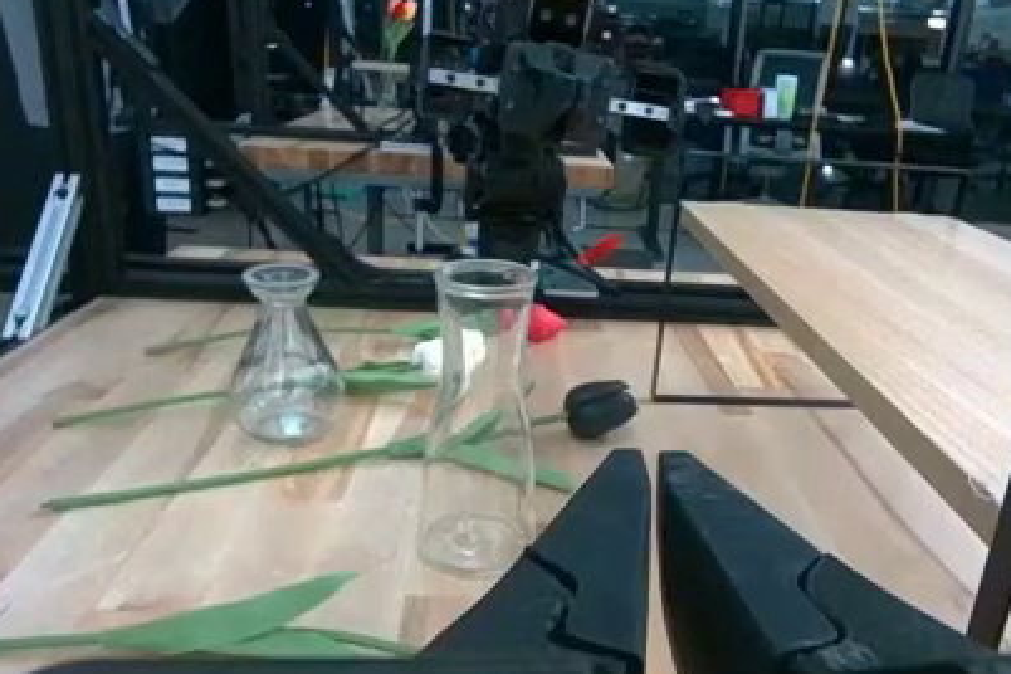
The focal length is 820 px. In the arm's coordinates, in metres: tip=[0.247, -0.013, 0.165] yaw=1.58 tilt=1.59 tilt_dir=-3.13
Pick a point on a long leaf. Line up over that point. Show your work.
Long leaf: at (197, 632)
Spot straight below the gripper: below the image
Gap right in the image ≈ -0.167 m
Gap up in the image ≈ 0.183 m
Image right, in the arm's axes = (cos(yaw), sin(yaw)) = (cos(1.58), sin(1.58)) = (-0.009, 1.000)
Image up, in the arm's axes = (-sin(yaw), cos(yaw)) = (-1.000, -0.009)
Move = gap right × image right + gap up × image up = -0.167 × (-0.009, 1.000) + 0.183 × (-1.000, -0.009) = (-0.181, -0.169) m
Target = tip + move = (0.247, -0.013) + (-0.181, -0.169) = (0.066, -0.182) m
Length of the move = √((-0.181)² + (-0.169)²) = 0.248 m
Lined up before moving (within 0.02 m)? 0.248 ≥ 0.02, so no
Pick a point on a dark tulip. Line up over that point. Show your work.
Dark tulip: at (599, 406)
Spot straight below the gripper: below the image
Gap right in the image ≈ 0.001 m
Gap up in the image ≈ 0.383 m
Image right, in the arm's axes = (cos(yaw), sin(yaw)) = (cos(1.58), sin(1.58)) = (-0.009, 1.000)
Image up, in the arm's axes = (-sin(yaw), cos(yaw)) = (-1.000, -0.009)
Move = gap right × image right + gap up × image up = 0.001 × (-0.009, 1.000) + 0.383 × (-1.000, -0.009) = (-0.383, -0.002) m
Target = tip + move = (0.247, -0.013) + (-0.383, -0.002) = (-0.136, -0.015) m
Length of the move = √((-0.383)² + (-0.002)²) = 0.383 m
Lined up before moving (within 0.02 m)? 0.383 ≥ 0.02, so no
